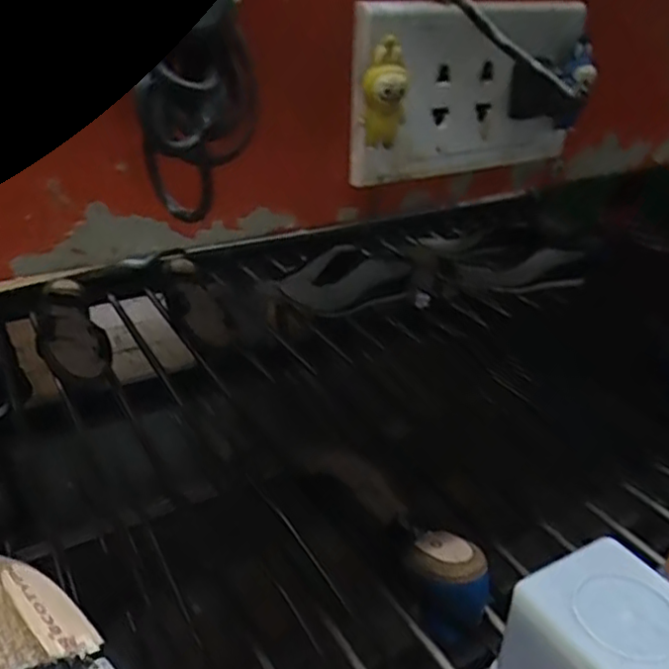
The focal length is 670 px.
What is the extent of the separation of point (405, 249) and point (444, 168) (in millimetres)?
1132

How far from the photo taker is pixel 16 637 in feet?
0.77

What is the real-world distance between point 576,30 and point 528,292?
0.98 meters

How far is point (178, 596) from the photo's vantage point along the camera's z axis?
907 millimetres

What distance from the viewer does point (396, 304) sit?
1.14 m

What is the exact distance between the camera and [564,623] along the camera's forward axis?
0.41m

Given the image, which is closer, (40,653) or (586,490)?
(40,653)

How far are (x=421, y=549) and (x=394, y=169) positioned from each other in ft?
1.33

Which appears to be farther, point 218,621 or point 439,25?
point 218,621

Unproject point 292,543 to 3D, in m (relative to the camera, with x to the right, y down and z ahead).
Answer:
(-0.064, 0.317, 1.013)

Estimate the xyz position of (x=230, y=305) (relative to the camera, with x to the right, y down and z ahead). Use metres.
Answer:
(-0.186, -0.052, 1.193)

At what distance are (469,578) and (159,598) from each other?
504 mm

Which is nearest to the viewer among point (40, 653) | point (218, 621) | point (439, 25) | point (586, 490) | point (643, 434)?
point (40, 653)

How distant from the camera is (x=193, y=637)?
86.4 centimetres

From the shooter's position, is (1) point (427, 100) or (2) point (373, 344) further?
(2) point (373, 344)

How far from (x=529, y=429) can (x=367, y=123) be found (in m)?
0.96

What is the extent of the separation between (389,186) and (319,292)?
2.850 ft

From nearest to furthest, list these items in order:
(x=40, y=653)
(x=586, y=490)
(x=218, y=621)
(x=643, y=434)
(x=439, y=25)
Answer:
(x=40, y=653) → (x=439, y=25) → (x=218, y=621) → (x=643, y=434) → (x=586, y=490)

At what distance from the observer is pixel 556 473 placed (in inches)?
43.20

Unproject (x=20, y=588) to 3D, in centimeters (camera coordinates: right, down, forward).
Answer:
(-12.0, 9.7, 25.6)

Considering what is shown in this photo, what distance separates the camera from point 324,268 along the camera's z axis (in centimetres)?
118.0

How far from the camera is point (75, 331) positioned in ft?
3.11

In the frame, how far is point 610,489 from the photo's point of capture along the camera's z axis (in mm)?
1048
